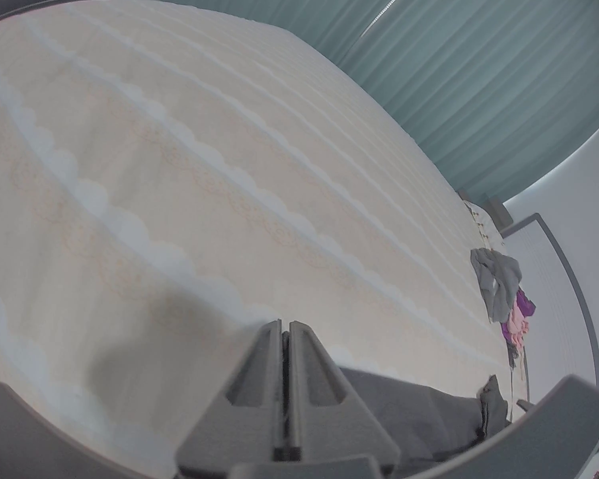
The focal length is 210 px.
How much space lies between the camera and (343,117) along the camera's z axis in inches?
13.94

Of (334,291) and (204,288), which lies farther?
(334,291)

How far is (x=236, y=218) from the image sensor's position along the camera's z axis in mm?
125

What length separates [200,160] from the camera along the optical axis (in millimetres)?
126

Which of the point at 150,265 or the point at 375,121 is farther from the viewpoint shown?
the point at 375,121

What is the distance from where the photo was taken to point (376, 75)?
104.9cm

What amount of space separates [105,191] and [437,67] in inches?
64.91

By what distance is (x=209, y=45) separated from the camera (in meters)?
0.211

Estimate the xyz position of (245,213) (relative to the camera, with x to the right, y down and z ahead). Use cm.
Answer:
(-3.5, -1.7, 13.1)

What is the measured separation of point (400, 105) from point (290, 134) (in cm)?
139.8

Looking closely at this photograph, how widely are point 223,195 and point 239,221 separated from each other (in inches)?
0.79

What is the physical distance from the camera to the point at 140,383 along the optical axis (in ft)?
0.204

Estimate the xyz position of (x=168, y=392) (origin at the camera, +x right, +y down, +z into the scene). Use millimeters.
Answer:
(-54, 67, 67)

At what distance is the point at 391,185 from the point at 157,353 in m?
0.355

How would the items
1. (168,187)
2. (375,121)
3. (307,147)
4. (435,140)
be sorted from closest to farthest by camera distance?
(168,187) < (307,147) < (375,121) < (435,140)

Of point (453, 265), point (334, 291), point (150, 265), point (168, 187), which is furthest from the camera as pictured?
point (453, 265)

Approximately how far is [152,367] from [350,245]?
0.164 meters

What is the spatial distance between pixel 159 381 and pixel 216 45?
15.46 inches

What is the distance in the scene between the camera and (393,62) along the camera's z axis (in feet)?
3.146

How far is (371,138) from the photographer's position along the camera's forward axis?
0.396m

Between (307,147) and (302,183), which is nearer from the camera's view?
(302,183)

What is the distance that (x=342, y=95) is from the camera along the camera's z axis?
469mm

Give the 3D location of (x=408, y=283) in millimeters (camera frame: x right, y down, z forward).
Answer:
(122, 51, 217)
